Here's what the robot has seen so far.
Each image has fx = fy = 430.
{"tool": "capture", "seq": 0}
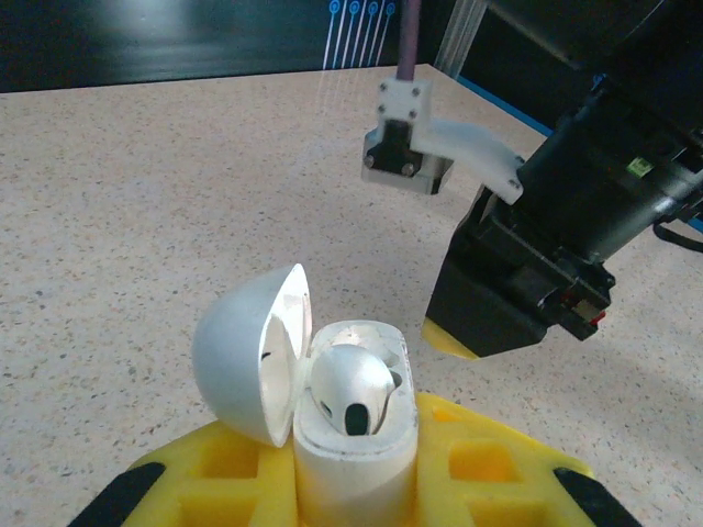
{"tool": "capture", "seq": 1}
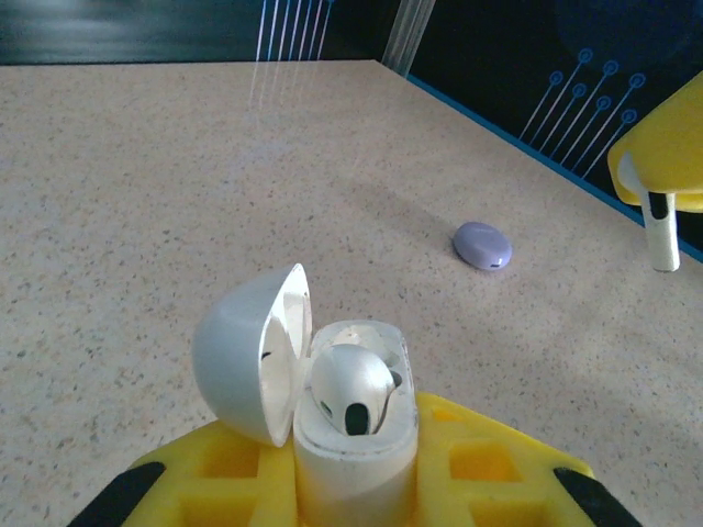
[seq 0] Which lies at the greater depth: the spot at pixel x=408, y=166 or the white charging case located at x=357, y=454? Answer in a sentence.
Ranking the spot at pixel x=408, y=166 and the white charging case located at x=357, y=454 by depth, the farther comes out as the spot at pixel x=408, y=166.

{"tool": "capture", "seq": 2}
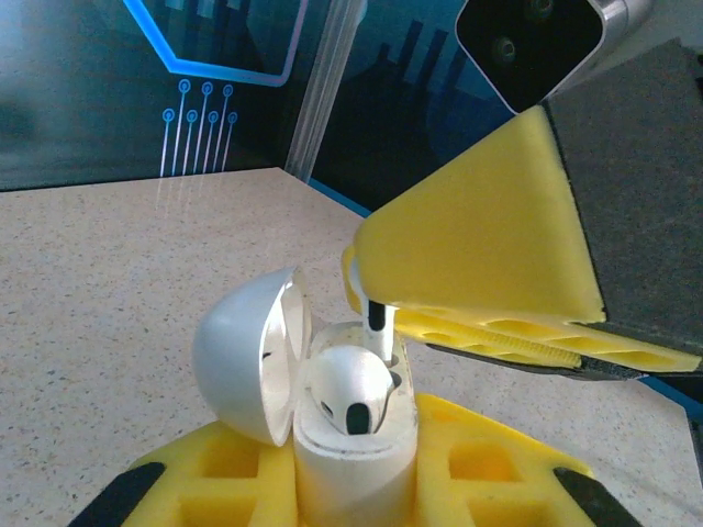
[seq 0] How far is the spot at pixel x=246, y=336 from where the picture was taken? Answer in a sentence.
From where the picture was taken, the spot at pixel x=246, y=336 is about 63mm away.

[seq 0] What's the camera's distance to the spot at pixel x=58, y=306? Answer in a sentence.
The camera's distance to the spot at pixel x=58, y=306 comes out to 263mm.

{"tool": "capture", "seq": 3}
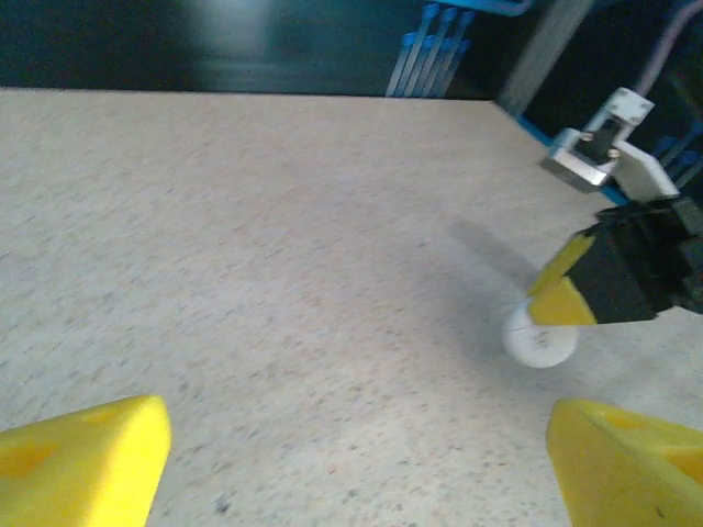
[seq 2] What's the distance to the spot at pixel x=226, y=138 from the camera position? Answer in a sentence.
Seen from the camera, the spot at pixel x=226, y=138 lies at a depth of 653mm.

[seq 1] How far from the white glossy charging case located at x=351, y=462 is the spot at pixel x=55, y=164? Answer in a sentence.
The vector from the spot at pixel x=55, y=164 to the white glossy charging case located at x=351, y=462 has a length of 334mm.

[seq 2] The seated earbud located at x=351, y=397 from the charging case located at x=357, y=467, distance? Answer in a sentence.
The distance from the seated earbud located at x=351, y=397 to the charging case located at x=357, y=467 is 10mm.

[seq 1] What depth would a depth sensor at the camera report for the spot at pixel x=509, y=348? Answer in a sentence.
From the lens, the spot at pixel x=509, y=348 is about 298mm away.

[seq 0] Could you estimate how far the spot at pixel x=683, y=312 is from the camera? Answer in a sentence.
From the lens, the spot at pixel x=683, y=312 is about 413mm away.

